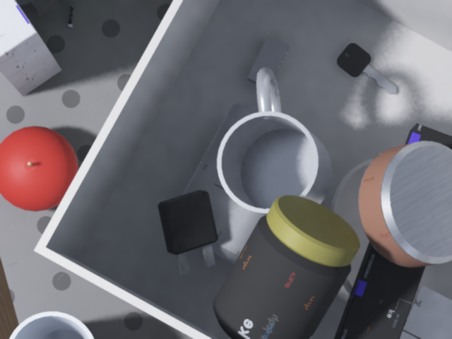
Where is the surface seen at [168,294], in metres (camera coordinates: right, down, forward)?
(-0.045, 0.099, 1.299)

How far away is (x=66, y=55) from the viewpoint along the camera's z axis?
1320 millimetres

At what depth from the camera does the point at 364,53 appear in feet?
4.306

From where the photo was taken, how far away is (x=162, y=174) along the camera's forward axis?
130.8cm

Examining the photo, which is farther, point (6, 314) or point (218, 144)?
point (6, 314)

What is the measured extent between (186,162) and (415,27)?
210 mm

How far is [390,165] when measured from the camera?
1116mm

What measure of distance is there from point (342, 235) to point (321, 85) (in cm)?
23.4

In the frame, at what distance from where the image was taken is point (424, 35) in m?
1.313

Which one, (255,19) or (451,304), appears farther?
(255,19)

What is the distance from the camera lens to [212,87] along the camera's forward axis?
1314 mm

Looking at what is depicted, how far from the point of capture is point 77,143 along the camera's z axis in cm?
131.3

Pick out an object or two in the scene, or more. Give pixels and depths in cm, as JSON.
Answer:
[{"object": "plug", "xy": [188, 227], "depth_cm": 120.3}, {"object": "jar", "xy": [287, 272], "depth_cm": 108.7}]

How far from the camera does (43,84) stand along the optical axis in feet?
4.322

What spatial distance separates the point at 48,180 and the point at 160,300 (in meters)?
0.134

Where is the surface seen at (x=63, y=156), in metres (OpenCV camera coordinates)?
(-0.124, -0.010, 1.260)

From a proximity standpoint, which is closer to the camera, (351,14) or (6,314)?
(351,14)

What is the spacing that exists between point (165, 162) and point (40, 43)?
0.172 metres
